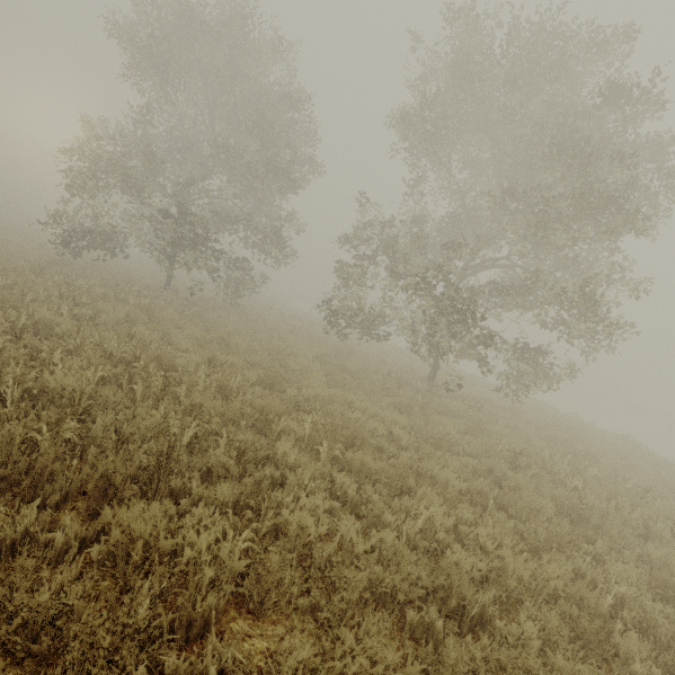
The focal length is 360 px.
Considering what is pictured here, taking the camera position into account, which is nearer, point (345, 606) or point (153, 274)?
point (345, 606)

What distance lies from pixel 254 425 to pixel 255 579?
372 cm

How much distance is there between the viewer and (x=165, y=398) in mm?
5367

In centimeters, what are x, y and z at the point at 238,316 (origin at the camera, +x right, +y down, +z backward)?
(-493, -106, -1782)

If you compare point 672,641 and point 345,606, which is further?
point 672,641

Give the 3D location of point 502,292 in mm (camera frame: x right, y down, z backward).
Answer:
(5563, -1527, -12278)

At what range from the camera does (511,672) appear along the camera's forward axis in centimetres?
283

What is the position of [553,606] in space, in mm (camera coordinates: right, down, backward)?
(2417, 3010, -4127)

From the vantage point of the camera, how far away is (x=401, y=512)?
4.93m

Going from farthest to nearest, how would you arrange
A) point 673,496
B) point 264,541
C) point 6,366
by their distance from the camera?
1. point 673,496
2. point 6,366
3. point 264,541

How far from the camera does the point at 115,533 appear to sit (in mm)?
2819

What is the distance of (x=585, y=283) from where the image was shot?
971 centimetres

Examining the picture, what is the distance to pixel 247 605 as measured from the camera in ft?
10.6

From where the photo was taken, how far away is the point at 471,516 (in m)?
5.70

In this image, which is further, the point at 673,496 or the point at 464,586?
the point at 673,496

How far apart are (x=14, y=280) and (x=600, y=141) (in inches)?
694

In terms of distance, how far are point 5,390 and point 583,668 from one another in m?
6.68

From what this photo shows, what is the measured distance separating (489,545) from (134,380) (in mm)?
5557

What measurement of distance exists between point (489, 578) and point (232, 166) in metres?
17.0

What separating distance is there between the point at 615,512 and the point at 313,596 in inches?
267

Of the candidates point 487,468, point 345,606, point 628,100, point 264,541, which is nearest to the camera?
point 345,606

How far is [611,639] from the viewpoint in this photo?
14.0ft

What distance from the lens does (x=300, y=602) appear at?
3.28 metres
